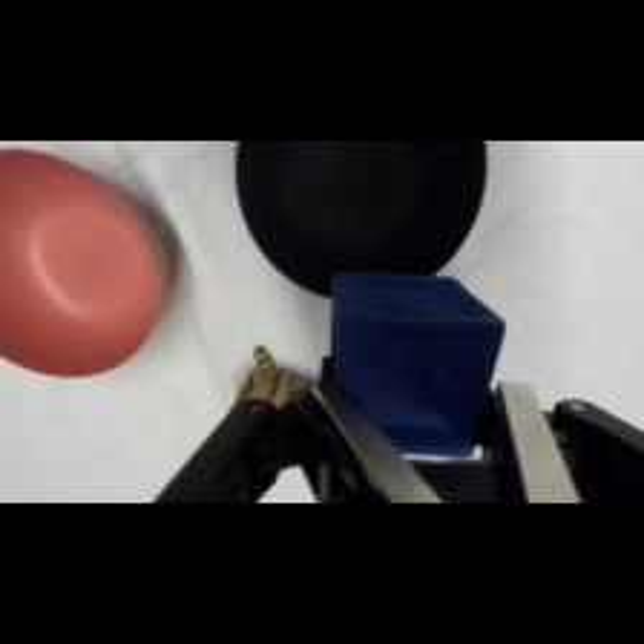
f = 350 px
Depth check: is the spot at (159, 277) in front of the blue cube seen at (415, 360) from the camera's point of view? no
